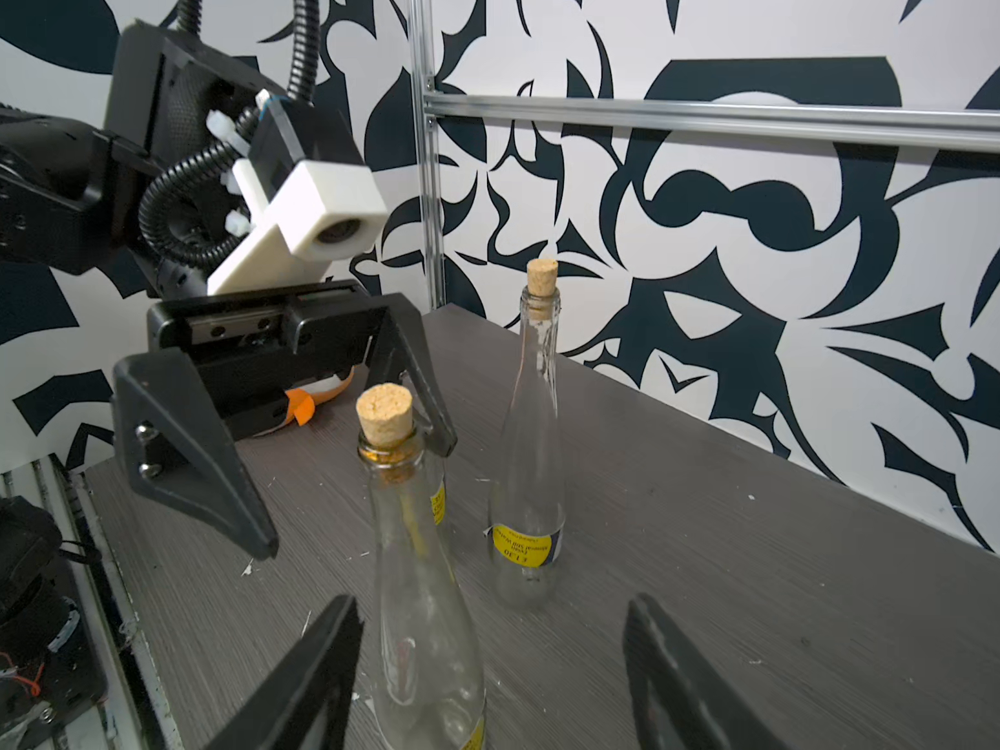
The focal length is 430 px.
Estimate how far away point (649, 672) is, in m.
0.070
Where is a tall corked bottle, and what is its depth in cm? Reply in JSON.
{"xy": [528, 487], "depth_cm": 35.5}
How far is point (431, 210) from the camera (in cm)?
96.1
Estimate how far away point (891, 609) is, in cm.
44.4
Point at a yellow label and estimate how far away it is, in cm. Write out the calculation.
Pixel: (528, 549)
Edge pixels: (493, 544), (559, 550)
Size in the image = √((559 − 493)² + (550 − 544)²) = 66 px
True size ≈ 5.9 cm
Distance from the camera = focal length × true size / size in the image = 430 × 5.9 / 66 = 38.4 cm
